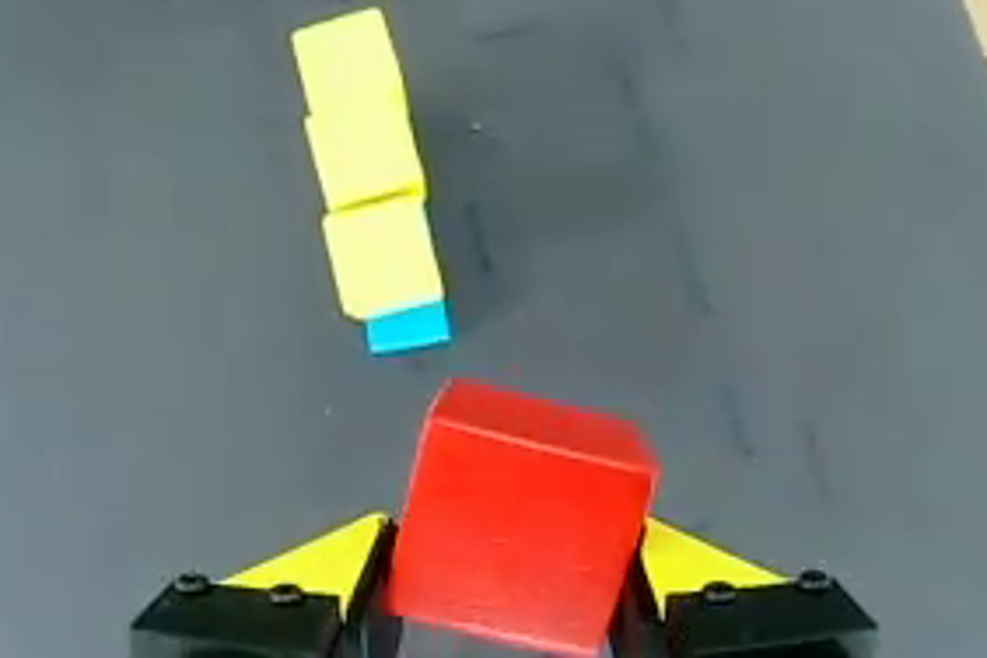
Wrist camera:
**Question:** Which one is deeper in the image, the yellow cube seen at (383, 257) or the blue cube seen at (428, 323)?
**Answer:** the blue cube

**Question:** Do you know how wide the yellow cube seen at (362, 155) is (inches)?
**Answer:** 1.2 inches

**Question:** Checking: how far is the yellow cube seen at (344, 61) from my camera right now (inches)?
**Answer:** 8.8 inches

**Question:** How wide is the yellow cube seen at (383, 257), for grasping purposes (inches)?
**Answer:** 1.1 inches

